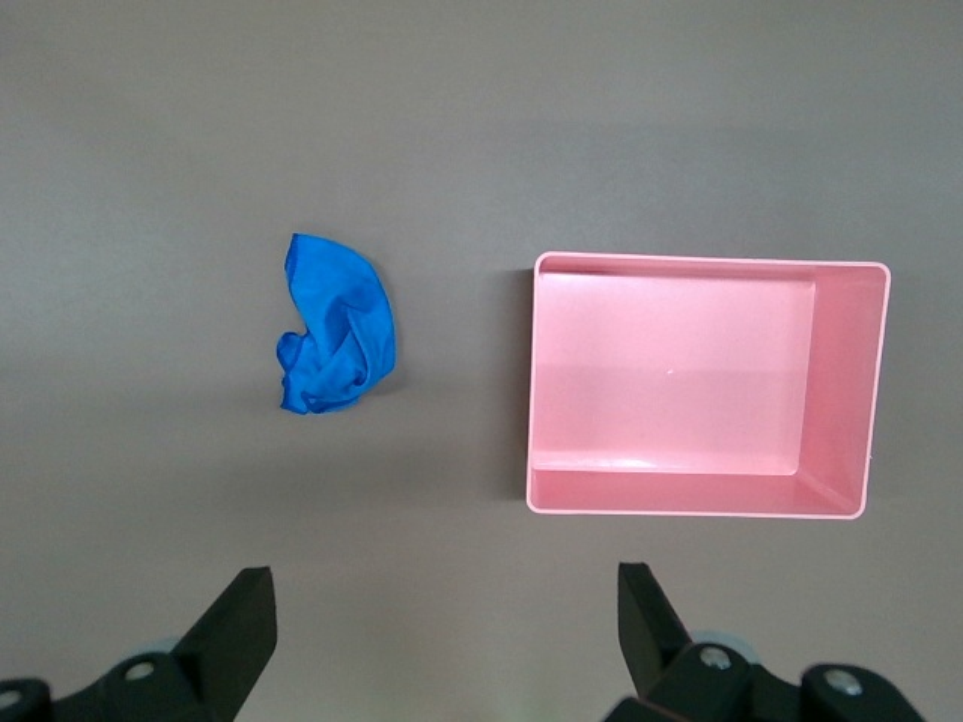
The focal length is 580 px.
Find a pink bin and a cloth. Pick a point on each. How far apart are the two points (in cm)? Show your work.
Pink bin: pixel (703, 384), depth ≈ 63.6 cm
Cloth: pixel (336, 361), depth ≈ 59.4 cm
Difference in the image plane ≈ 39.1 cm
Depth difference = 63.6 - 59.4 = 4.2 cm
Distance = √(difference in the image plane² + depth difference²) = √(39.1² + 4.2²) = 39.3 cm
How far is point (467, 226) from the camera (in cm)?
61.6
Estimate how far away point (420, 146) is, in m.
0.605
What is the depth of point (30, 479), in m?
0.650
